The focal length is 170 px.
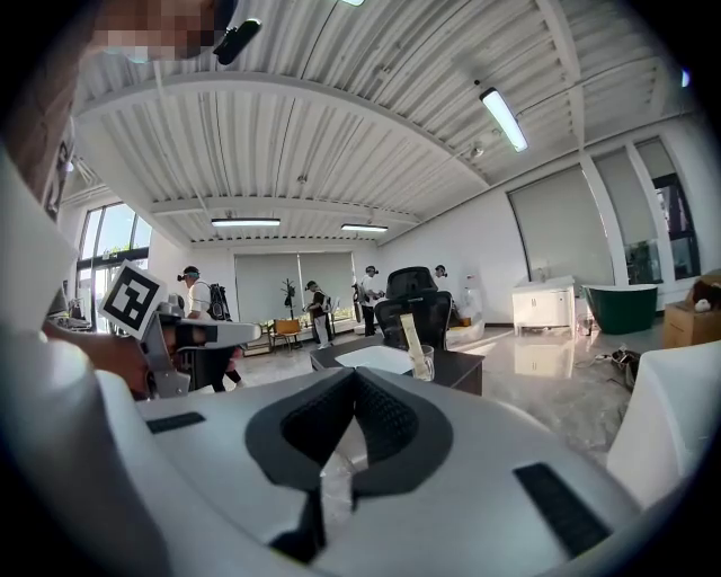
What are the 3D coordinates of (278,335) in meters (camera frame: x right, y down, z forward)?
(-1.815, 1.116, 3.512)

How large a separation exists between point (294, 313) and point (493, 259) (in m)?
4.848

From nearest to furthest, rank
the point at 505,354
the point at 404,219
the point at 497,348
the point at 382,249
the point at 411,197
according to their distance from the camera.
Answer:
the point at 505,354
the point at 497,348
the point at 411,197
the point at 404,219
the point at 382,249

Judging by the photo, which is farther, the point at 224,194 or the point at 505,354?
the point at 224,194

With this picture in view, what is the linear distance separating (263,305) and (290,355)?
62.31 inches

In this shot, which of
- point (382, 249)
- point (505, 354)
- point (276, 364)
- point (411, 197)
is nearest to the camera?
point (505, 354)

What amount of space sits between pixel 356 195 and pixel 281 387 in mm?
3395

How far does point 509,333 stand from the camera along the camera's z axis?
241.5 cm

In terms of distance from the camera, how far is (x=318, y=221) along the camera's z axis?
3.796 meters

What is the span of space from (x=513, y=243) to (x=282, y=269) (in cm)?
539.3

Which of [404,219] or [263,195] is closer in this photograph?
[263,195]

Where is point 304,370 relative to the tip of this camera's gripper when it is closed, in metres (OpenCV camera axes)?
(-0.890, 1.327, 2.417)

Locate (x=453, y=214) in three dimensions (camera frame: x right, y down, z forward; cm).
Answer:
(217.1, -164.5, 348.7)

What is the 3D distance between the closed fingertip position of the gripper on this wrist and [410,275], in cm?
102.8

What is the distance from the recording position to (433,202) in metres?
3.496

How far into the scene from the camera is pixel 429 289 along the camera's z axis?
1.047 meters

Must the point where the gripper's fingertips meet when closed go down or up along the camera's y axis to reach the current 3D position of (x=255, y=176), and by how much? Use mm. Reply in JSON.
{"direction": "up", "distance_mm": 1617}

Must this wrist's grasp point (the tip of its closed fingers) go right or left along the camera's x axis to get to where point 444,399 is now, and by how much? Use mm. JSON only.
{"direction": "right", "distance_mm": 46}

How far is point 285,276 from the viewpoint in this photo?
4.410 metres

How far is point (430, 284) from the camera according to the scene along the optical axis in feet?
3.528

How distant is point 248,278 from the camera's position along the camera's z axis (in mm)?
3985

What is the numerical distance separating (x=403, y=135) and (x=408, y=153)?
14.13 inches

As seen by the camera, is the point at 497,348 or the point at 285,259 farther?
the point at 285,259

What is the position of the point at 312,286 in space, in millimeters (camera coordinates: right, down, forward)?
(-980, 28, 3444)

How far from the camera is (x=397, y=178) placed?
2596 millimetres

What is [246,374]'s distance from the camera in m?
2.347

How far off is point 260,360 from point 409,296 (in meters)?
3.529
